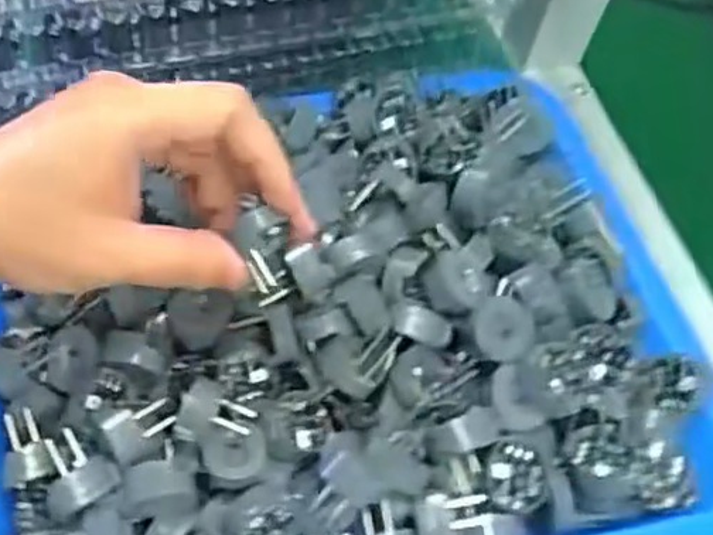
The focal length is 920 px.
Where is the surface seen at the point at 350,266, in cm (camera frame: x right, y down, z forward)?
(-0.4, -0.1, 40.2)

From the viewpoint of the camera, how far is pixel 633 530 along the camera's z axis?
39.4 centimetres

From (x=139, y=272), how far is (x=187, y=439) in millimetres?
77

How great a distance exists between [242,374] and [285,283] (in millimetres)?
45

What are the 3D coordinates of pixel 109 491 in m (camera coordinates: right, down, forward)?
(-0.095, 0.086, 0.353)

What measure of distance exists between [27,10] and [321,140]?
0.523ft

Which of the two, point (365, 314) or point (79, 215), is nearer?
point (79, 215)

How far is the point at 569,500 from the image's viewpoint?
1.305ft

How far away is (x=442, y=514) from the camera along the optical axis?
0.39 meters

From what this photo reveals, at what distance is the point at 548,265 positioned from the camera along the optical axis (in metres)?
0.42

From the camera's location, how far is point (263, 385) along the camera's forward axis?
0.40m

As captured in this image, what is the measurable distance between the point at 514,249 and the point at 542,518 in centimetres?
11.3

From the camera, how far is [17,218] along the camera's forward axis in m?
0.33

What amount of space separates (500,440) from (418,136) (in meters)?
0.15

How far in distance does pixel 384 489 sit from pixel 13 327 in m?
0.18

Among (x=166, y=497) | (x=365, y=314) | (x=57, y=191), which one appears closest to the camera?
(x=57, y=191)

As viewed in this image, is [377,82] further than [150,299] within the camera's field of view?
Yes

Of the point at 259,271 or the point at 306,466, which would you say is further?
the point at 306,466

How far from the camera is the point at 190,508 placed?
0.37 metres

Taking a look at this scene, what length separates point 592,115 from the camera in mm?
570

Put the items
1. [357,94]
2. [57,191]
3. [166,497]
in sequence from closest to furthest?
1. [57,191]
2. [166,497]
3. [357,94]

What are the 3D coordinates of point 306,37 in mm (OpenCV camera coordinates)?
(-27, -122, 477)

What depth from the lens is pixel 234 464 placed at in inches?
14.71
